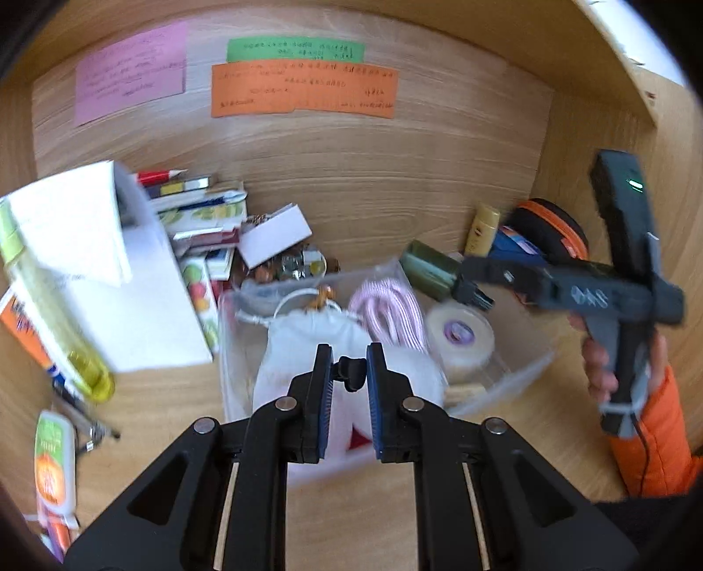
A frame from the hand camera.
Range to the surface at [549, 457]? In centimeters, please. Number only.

17.1

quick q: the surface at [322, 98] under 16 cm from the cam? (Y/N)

N

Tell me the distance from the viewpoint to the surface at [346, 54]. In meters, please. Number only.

0.214

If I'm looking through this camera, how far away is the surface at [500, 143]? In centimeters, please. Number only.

34.2

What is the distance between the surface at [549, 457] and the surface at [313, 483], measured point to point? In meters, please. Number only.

0.225

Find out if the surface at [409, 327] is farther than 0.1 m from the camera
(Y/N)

Y

